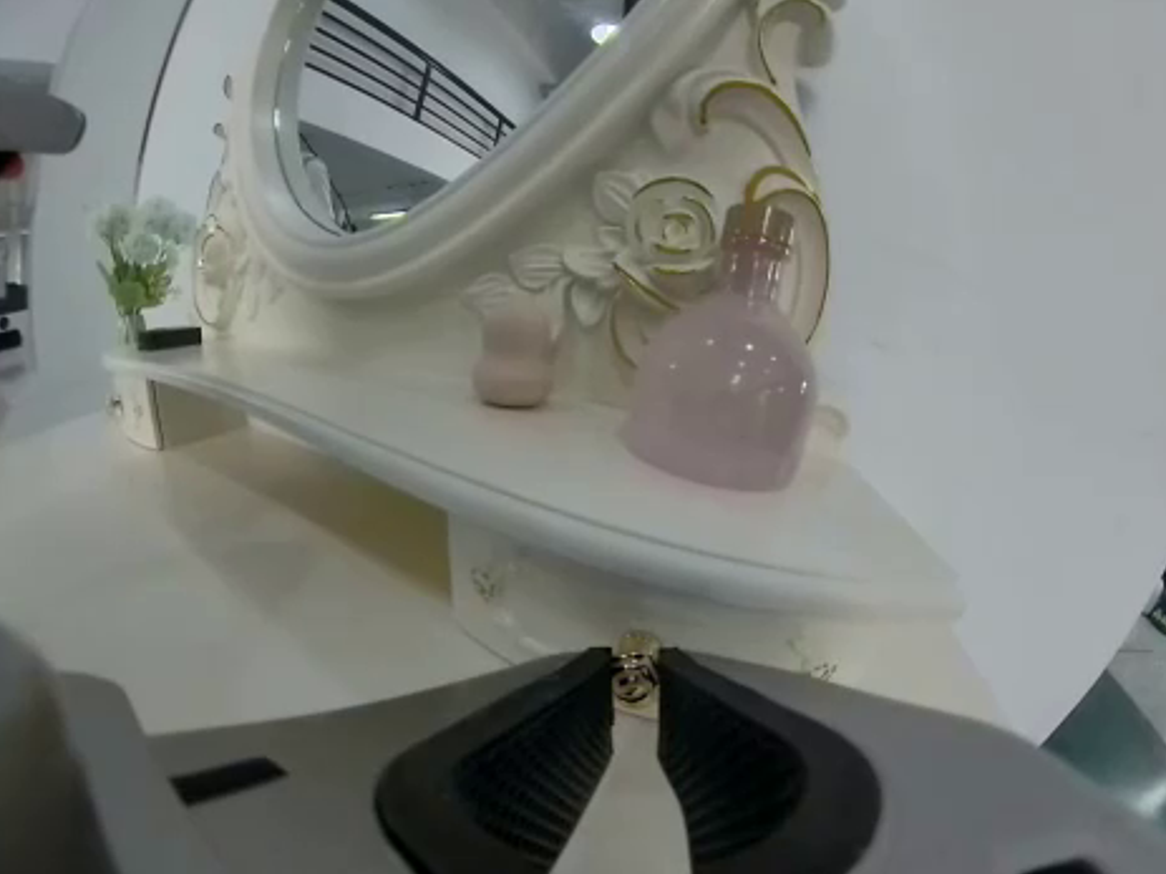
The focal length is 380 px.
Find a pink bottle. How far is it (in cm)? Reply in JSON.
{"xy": [724, 386], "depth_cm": 13.8}
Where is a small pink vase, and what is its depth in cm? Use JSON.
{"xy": [515, 356], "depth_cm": 18.3}
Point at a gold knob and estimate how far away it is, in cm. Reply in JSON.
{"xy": [633, 678], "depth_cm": 10.3}
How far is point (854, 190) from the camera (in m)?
0.164
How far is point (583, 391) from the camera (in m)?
0.229
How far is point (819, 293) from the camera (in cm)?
17.7
